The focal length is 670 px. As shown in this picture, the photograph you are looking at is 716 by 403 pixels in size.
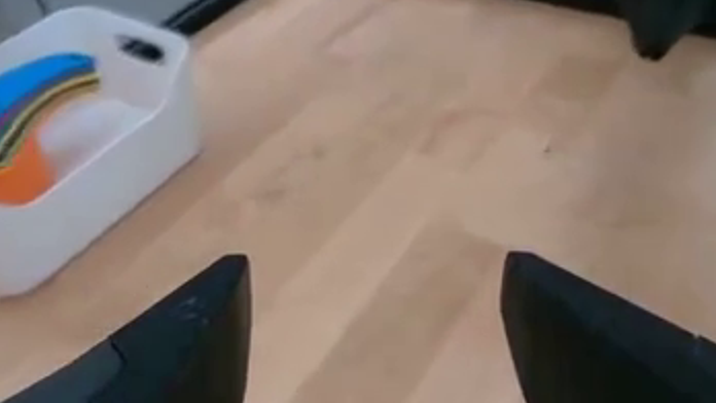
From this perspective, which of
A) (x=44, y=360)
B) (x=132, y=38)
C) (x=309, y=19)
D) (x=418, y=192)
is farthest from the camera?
(x=309, y=19)

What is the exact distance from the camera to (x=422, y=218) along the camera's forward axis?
42.0cm

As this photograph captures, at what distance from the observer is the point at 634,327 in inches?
3.17

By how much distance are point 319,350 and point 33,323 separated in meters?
0.169

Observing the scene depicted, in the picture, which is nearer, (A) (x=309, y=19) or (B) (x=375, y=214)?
(B) (x=375, y=214)

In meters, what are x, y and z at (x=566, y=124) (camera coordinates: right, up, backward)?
(0.146, 0.055, -0.477)

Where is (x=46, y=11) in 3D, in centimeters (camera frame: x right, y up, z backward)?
(-120.1, 73.2, -245.6)

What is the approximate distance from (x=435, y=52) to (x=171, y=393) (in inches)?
20.35

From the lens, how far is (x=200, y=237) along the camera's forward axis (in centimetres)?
41.9

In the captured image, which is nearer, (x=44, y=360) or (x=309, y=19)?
(x=44, y=360)

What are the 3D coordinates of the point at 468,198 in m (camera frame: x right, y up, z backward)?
(0.069, 0.002, -0.430)

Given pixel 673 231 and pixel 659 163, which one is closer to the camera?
pixel 673 231

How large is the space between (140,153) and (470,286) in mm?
222

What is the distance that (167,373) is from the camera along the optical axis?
0.221 feet

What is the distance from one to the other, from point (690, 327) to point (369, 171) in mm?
210

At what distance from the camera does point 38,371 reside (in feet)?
1.160

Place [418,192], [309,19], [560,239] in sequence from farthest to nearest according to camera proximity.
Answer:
[309,19], [418,192], [560,239]

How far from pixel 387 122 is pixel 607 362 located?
1.386ft

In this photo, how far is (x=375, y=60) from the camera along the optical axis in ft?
1.815

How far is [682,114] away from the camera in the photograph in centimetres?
47.9

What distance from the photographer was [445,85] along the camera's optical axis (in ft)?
1.713

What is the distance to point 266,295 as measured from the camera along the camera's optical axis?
38.3 centimetres

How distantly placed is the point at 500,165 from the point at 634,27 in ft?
0.523
